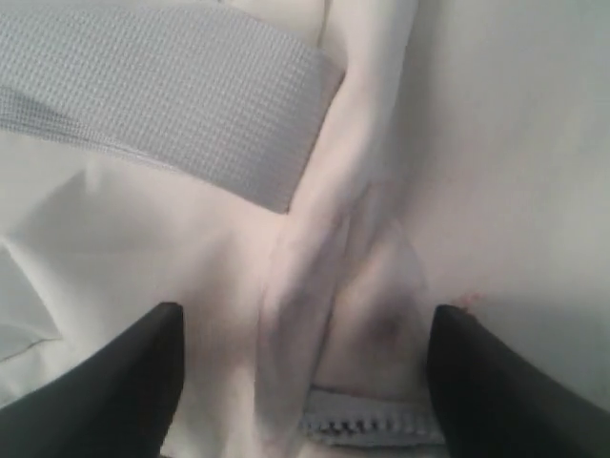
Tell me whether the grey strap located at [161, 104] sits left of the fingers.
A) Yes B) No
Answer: A)
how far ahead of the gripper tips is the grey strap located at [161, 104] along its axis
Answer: 0.007m.
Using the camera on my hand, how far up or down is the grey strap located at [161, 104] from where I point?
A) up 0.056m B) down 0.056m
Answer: A)
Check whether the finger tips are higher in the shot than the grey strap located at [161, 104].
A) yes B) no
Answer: B)
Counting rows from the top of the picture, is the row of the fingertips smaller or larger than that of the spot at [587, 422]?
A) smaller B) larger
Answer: A)
